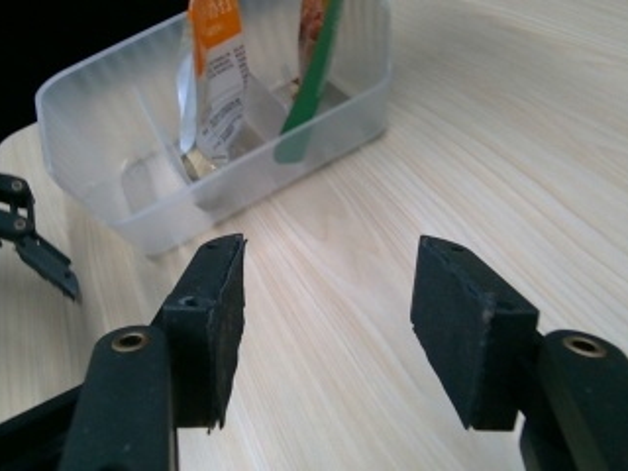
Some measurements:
### Judging by depth only, is point (513, 297) nearer to the viewer than the pouch at (210, 79)?
yes

### So how far away from us is point (418, 48) in this picture? Don't use digits.
three hundred ninety-nine millimetres

### How far back from the lens is the bin at (116, 185)? Don't use digits.
three hundred fifty-eight millimetres

### When you look at this photo, can you tell me which of the two, point (61, 320) or point (473, 316), is positioned farther away from the camera that took it?
point (61, 320)

### What distance is there between the pouch at (210, 79) and the bin at (116, 185)? Don't use digits.
one hundred forty-one millimetres

### Point (254, 132) closer than 180 millimetres to the lens?
no

